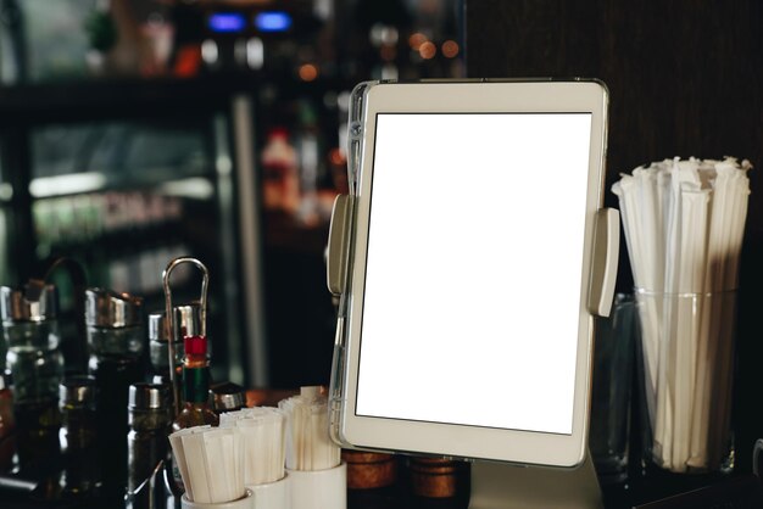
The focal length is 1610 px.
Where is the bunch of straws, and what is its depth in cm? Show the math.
Pixel: (685, 300)
Edge pixels: (683, 161), (690, 468)
Size in the image = √((690 − 683)² + (468 − 161)²) = 307 px
Physical size ≈ 21.4 cm
Distance from the camera = focal length × physical size ÷ size in the image = 1610 × 21.4 ÷ 307 = 112.2 cm
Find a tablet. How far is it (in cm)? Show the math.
Pixel: (468, 270)
Edge pixels: (454, 453), (483, 80)
Size in the image = √((483 − 454)² + (453 − 80)²) = 374 px
Physical size ≈ 24.6 cm
Distance from the camera = focal length × physical size ÷ size in the image = 1610 × 24.6 ÷ 374 = 105.9 cm
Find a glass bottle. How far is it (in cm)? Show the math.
Pixel: (115, 372)
Edge pixels: (110, 291), (115, 493)
Size in the image = √((115 − 110)² + (493 − 291)²) = 202 px
Physical size ≈ 16.1 cm
Distance from the camera = focal length × physical size ÷ size in the image = 1610 × 16.1 ÷ 202 = 128.3 cm
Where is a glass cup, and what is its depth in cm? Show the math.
Pixel: (686, 379)
Edge pixels: (684, 294), (691, 471)
Size in the image = √((691 − 684)² + (471 − 294)²) = 177 px
Physical size ≈ 12.5 cm
Distance from the camera = focal length × physical size ÷ size in the image = 1610 × 12.5 ÷ 177 = 113.7 cm
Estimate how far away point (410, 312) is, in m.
1.07
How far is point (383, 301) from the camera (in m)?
1.07
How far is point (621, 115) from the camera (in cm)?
125.7
